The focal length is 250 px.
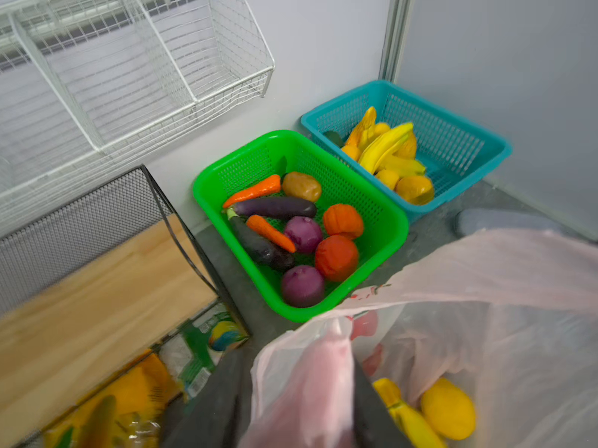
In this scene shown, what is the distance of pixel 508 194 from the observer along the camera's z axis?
1.860 ft

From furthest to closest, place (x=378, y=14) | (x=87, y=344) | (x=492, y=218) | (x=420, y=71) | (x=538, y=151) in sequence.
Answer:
(x=420, y=71)
(x=378, y=14)
(x=538, y=151)
(x=492, y=218)
(x=87, y=344)

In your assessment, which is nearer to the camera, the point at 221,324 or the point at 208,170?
the point at 221,324

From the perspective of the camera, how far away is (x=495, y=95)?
21.57 inches

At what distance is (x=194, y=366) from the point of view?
0.34 meters

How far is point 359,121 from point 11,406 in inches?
30.20

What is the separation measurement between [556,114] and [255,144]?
1.894ft

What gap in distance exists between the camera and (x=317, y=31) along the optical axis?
0.51 metres

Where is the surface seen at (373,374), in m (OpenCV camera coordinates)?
(0.077, 0.149, 0.275)

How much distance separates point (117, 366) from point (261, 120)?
1.556ft

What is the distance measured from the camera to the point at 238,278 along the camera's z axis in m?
0.48

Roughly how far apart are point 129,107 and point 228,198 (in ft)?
0.84

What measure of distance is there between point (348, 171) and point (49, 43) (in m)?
0.45

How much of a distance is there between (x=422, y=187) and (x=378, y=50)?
385 millimetres

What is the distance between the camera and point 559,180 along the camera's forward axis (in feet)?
1.76

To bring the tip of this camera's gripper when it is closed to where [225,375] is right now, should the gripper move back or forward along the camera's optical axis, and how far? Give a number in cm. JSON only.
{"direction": "back", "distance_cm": 2.2}

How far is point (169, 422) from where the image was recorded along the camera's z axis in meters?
0.06

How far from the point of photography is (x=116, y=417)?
0.999 ft

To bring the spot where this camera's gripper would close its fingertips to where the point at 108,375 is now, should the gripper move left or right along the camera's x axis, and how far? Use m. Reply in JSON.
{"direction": "left", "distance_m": 0.192}

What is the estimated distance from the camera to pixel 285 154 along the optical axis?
59.7cm

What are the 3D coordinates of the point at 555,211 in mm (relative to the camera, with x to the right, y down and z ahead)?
(514, -23, 540)

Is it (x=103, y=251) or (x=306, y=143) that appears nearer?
(x=103, y=251)

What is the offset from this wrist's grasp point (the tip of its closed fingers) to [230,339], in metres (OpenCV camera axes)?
(-0.093, 0.106, 0.265)

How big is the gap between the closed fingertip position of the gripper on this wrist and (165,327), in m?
0.23

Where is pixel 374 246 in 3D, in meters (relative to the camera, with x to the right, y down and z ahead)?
(0.138, 0.039, 0.481)

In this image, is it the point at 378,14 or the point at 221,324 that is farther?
the point at 378,14

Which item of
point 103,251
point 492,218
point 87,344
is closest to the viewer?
point 87,344
